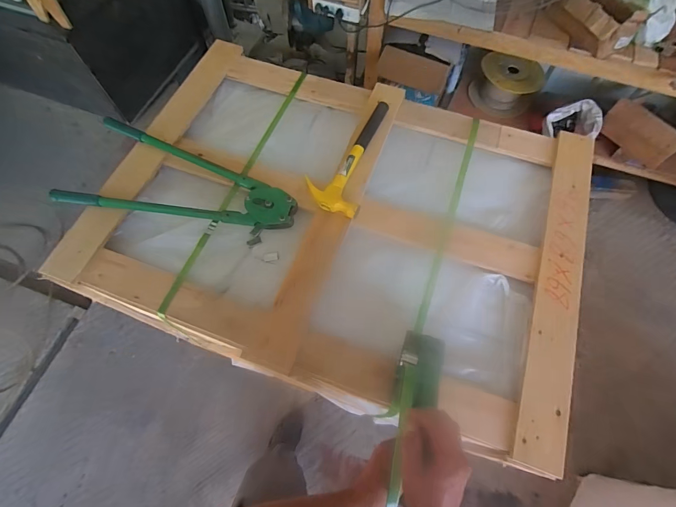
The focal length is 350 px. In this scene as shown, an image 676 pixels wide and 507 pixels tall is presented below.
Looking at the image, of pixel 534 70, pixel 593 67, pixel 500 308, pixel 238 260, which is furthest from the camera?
pixel 534 70

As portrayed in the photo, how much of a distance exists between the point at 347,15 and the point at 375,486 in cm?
160.6

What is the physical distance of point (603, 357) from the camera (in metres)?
1.639

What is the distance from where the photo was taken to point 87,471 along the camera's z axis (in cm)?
137.4

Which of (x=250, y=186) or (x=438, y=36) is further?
(x=438, y=36)

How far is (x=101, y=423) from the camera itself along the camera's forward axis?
4.656 feet

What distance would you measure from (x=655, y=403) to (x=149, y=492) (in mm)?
2161

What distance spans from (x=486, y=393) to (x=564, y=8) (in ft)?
4.875

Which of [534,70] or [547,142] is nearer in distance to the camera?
[547,142]

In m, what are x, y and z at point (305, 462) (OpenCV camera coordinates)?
(-0.122, 0.781, 1.291)

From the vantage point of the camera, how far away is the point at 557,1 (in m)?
1.342

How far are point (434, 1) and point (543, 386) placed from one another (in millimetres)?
1441

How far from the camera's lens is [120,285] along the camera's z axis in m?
0.756

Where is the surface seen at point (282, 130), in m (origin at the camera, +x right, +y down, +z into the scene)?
(-0.138, -0.308, 0.863)

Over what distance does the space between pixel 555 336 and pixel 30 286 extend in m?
2.055

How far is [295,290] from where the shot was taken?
2.275ft

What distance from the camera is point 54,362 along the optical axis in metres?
1.504

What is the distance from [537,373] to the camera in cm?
61.2

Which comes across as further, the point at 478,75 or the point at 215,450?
the point at 478,75

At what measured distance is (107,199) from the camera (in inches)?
29.62

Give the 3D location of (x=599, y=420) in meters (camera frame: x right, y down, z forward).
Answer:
(1.118, 0.715, 1.478)

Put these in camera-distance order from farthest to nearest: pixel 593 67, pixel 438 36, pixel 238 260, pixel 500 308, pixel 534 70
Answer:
pixel 534 70
pixel 438 36
pixel 593 67
pixel 238 260
pixel 500 308

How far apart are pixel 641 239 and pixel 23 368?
9.663ft
